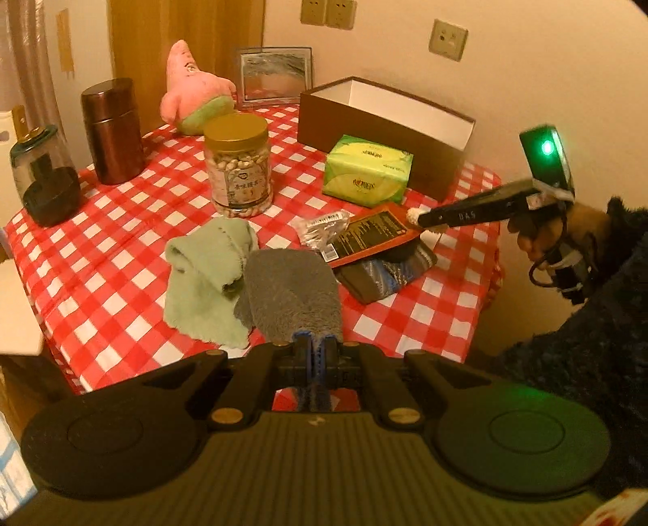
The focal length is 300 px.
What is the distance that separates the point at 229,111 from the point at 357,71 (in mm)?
364

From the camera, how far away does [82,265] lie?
0.35 m

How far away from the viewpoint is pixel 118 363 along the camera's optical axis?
26.8 cm

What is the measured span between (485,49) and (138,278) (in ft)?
2.70

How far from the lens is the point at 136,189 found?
0.48 metres

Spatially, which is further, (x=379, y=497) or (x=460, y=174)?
(x=460, y=174)

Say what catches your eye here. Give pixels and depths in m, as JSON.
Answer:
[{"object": "checkered tablecloth", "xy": [122, 227], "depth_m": 0.411}]

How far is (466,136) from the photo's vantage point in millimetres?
629

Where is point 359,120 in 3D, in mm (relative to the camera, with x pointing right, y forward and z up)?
(82, 522, 254)

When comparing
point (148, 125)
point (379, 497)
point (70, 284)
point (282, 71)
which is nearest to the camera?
point (379, 497)

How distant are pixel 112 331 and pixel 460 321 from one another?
0.44m

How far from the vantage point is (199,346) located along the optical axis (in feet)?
1.00

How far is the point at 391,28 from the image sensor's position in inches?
22.97

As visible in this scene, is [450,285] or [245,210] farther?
[245,210]

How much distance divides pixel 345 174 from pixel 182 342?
33.8 centimetres

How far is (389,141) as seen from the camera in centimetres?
51.6

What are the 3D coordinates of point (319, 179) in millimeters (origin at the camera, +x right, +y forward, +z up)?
(6, 543, 140)

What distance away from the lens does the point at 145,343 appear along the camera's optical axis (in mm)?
293
